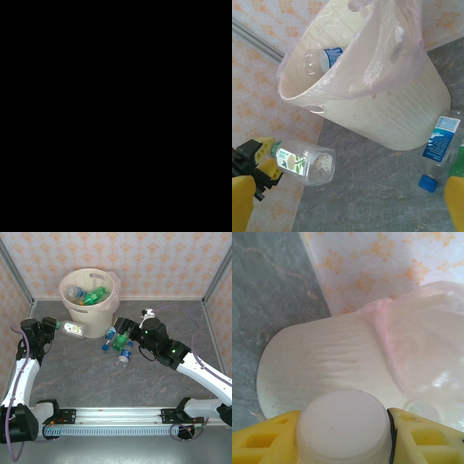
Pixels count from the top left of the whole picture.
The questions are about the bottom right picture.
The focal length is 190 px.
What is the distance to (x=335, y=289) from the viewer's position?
517 millimetres

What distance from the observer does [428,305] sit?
0.192 m

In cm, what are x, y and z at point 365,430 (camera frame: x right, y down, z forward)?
(0.7, 3.1, 7.1)

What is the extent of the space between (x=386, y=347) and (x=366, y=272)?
1.063 feet

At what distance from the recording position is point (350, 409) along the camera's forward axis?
0.079 metres

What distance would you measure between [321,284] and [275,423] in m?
0.461

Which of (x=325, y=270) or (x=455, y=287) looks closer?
(x=455, y=287)

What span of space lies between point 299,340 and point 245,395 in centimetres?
12.3

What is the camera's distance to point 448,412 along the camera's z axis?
160mm

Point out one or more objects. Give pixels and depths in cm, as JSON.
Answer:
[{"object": "bin wall", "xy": [327, 362], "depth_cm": 23.8}, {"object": "pinkish liner bag", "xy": [429, 343], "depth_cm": 17.4}]

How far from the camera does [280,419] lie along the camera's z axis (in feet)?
0.251

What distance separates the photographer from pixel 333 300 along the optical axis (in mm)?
527

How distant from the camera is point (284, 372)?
0.904 ft

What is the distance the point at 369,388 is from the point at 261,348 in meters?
0.212

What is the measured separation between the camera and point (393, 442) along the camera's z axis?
7.2 cm

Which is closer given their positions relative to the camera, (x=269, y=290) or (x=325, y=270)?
(x=269, y=290)

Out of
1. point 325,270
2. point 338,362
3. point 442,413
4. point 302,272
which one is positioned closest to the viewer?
point 442,413

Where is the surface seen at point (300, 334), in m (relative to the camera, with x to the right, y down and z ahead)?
(-0.076, -0.021, 0.302)
